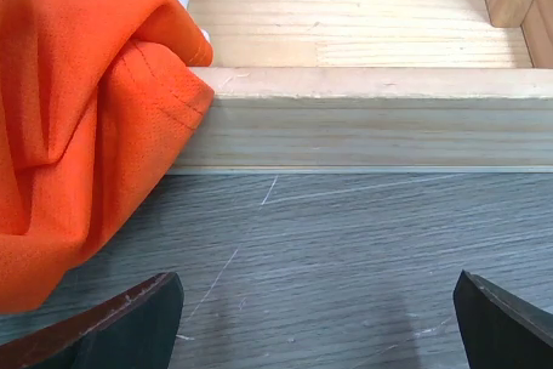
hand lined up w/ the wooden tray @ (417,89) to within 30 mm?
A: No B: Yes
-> A
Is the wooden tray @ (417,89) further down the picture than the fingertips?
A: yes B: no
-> B
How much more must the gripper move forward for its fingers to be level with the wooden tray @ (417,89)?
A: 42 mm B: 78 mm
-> B
